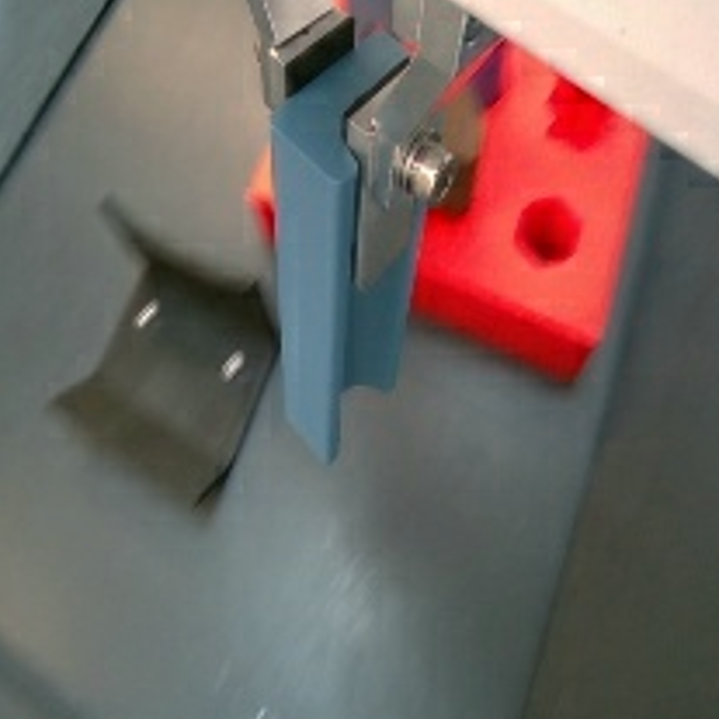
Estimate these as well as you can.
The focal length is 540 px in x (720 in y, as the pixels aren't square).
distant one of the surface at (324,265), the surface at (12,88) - the surface at (12,88)
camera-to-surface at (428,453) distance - 357 mm
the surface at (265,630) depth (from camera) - 334 mm
